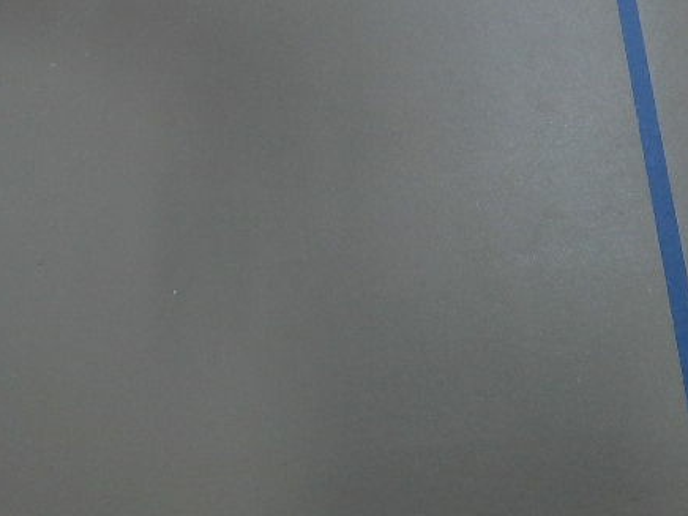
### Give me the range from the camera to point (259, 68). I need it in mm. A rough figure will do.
417 mm

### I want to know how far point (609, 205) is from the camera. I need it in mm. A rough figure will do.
351 mm

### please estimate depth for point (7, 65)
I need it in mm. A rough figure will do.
452 mm

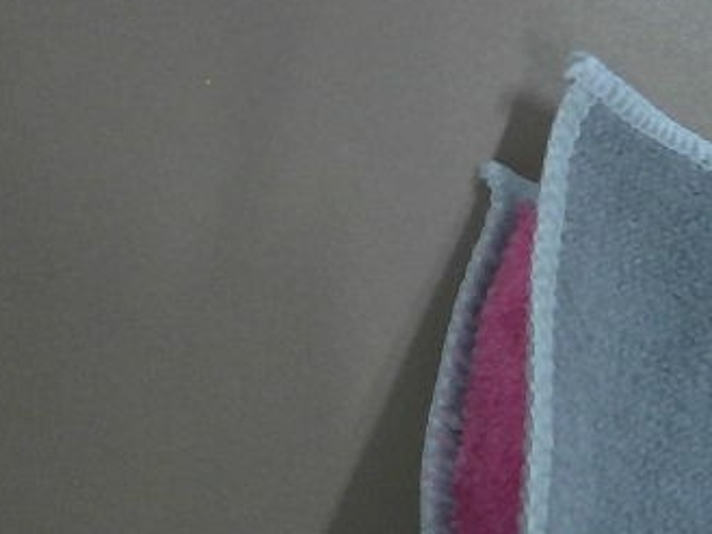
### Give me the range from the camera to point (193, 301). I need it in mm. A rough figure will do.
182 mm

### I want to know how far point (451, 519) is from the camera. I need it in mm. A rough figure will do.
190 mm

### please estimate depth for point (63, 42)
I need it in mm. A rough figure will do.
179 mm

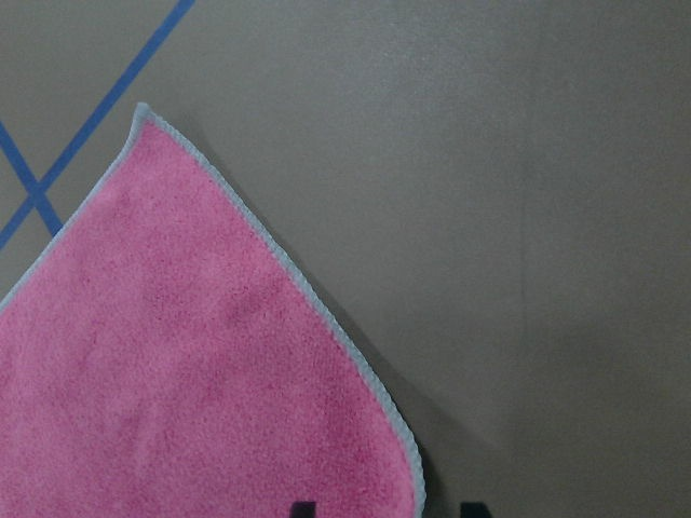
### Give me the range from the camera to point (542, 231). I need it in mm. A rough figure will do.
181 mm

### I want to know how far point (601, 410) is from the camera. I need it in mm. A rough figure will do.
164 mm

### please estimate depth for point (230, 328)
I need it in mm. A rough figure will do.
222 mm

